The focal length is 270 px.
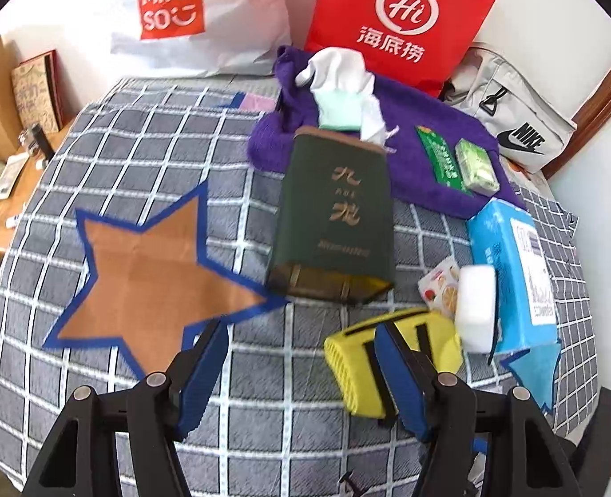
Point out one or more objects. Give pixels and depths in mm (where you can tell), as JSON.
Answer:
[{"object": "purple towel", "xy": [430, 124], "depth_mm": 358}, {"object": "white sponge block", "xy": [477, 306], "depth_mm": 172}, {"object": "blue tissue pack", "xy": [515, 275], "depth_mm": 202}, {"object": "grey Nike bag", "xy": [524, 124]}, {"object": "cloth", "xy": [262, 435], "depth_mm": 152}, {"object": "white Miniso bag", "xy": [182, 4]}]

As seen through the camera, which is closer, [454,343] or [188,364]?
[188,364]

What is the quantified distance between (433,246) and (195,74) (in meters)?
0.352

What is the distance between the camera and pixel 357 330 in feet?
0.610

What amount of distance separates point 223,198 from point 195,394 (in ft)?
0.588

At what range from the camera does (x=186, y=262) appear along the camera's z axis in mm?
193

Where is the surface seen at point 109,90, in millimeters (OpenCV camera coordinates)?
(-273, -226, 262)

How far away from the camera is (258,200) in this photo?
0.228 meters

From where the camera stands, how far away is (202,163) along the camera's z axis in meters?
0.237

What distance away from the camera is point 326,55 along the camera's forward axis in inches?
10.05

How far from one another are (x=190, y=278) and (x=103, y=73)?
54.8 cm

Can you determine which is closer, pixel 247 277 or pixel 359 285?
pixel 359 285

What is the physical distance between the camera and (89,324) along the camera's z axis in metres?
0.151

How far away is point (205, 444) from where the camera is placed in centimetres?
14.0

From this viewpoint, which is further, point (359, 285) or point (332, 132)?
point (332, 132)

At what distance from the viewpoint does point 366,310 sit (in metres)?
0.212

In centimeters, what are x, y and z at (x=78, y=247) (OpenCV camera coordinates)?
(-18.9, -0.2, 17.0)

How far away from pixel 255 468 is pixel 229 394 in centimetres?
5.9
